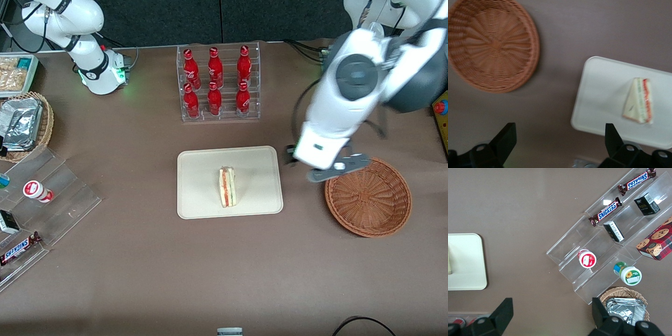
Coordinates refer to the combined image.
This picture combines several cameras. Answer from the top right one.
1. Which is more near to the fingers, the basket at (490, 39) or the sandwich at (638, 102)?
the sandwich
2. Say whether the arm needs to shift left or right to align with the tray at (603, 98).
right
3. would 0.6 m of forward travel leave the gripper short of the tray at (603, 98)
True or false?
false
